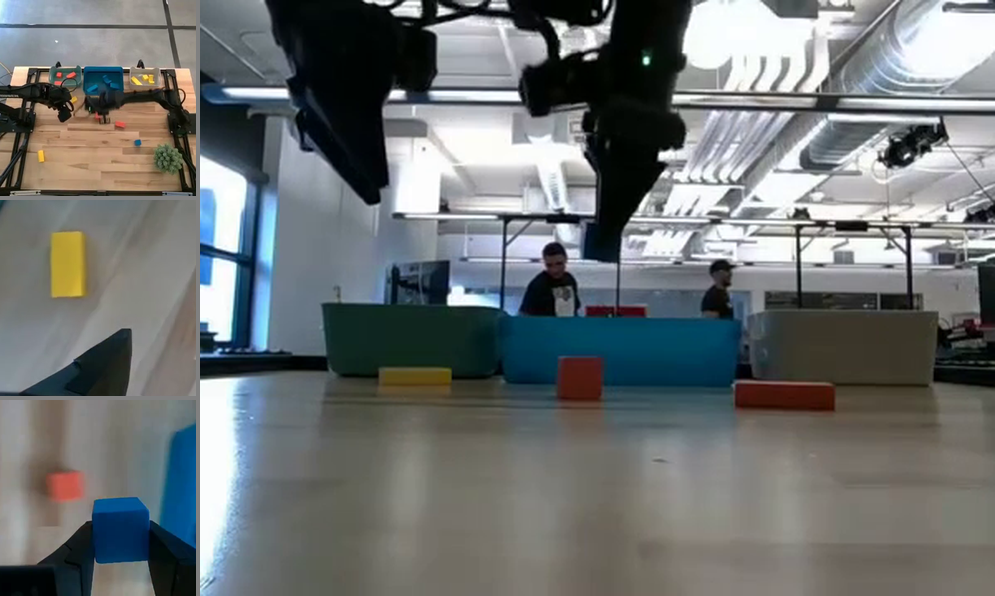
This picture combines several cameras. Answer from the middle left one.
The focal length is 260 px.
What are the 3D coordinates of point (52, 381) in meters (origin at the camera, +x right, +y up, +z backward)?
(-0.011, -0.020, -0.068)

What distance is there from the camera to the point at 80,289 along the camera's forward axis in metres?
0.252

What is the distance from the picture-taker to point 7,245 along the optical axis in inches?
11.05

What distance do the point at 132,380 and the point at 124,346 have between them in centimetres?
17.5

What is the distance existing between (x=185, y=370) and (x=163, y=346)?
1.25 inches

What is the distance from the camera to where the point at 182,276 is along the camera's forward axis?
24.4 cm

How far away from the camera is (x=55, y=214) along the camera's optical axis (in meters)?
0.273

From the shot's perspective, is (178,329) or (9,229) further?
(9,229)

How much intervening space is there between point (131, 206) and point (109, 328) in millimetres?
121

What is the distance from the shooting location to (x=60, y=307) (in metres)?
0.267

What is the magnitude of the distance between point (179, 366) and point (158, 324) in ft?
0.147

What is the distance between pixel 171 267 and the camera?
0.809 ft

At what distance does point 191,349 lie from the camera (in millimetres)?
241

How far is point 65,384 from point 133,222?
8.46 inches

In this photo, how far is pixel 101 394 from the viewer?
70 millimetres

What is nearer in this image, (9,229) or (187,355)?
(187,355)

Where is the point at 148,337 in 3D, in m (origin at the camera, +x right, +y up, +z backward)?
(0.048, -0.037, -0.249)

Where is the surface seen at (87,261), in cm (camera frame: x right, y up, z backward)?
(-0.9, 3.5, -26.4)

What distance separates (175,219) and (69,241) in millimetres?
103

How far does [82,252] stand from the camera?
0.843 ft

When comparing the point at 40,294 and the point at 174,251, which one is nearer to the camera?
the point at 174,251
